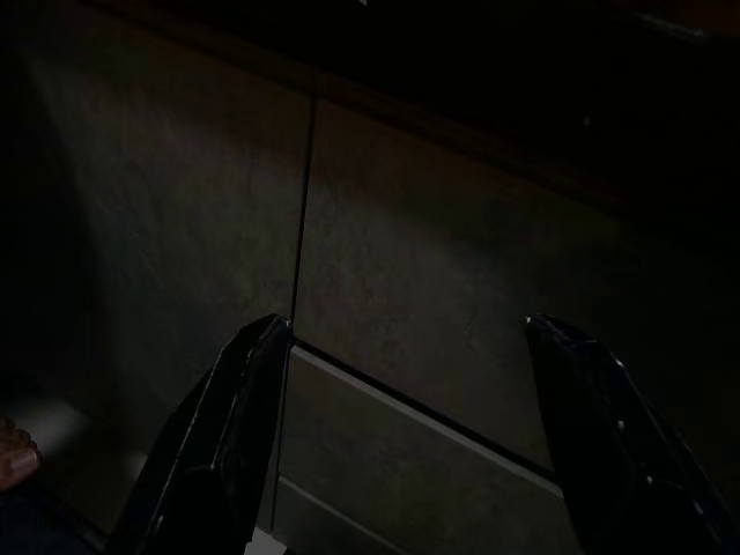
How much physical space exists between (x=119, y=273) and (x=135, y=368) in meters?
0.127

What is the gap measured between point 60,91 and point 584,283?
1.030ft

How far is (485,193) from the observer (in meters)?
0.194

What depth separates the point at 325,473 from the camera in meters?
0.390

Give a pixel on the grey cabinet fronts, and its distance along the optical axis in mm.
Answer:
(394, 288), 245 mm

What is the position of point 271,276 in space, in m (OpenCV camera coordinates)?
(-0.064, 0.000, 0.286)

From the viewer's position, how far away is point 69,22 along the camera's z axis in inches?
9.83

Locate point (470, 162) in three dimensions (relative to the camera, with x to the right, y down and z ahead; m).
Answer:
(0.038, -0.046, 0.191)

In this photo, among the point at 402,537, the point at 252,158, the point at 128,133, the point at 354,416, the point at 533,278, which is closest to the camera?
the point at 533,278

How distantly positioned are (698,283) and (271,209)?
0.199 m

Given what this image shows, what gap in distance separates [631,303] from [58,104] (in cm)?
33.9

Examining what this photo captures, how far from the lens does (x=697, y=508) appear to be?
0.061 m

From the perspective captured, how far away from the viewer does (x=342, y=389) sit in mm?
312

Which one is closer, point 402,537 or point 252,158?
point 252,158

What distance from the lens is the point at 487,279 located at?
21.5cm

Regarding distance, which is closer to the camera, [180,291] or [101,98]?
[101,98]

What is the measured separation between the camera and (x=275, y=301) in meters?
0.297

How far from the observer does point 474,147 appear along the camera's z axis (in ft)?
0.609
